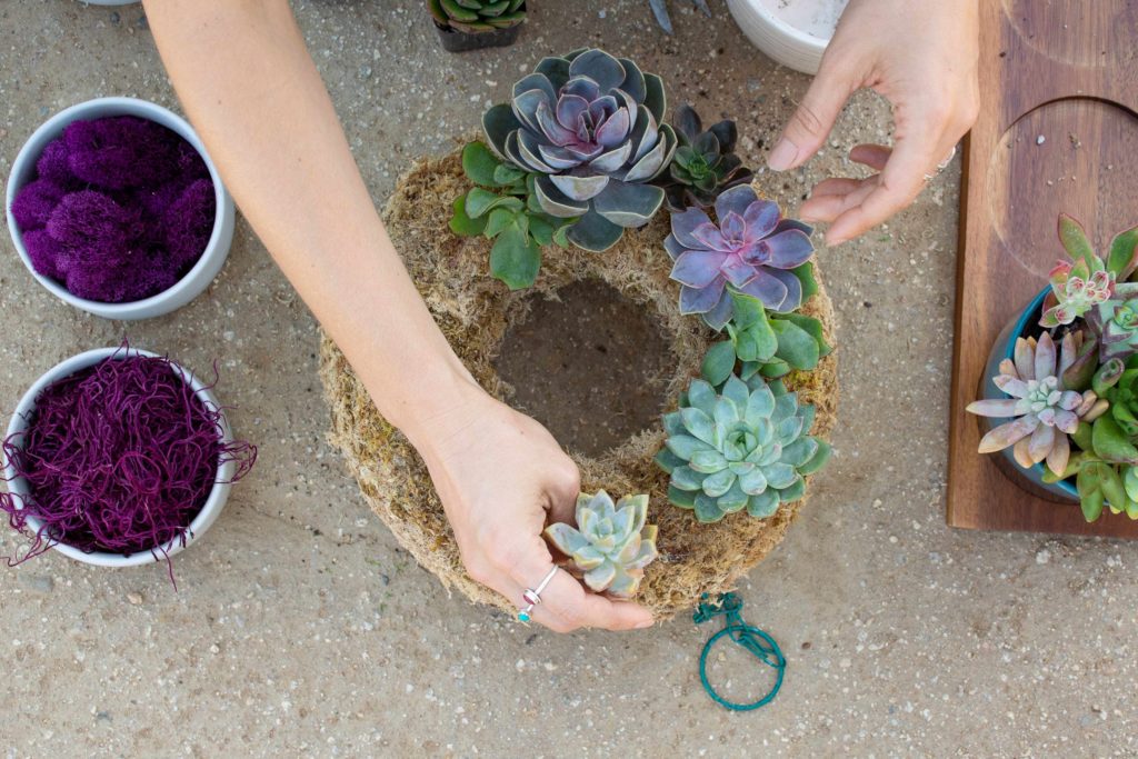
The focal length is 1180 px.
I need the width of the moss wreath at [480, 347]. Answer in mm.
approx. 280 millimetres

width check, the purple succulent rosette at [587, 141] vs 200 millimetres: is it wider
no

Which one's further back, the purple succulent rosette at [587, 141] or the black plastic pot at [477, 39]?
the black plastic pot

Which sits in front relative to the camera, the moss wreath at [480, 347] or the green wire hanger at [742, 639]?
the moss wreath

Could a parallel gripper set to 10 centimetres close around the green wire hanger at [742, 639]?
yes

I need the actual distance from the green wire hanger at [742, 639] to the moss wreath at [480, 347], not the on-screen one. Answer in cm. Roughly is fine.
approx. 30 centimetres

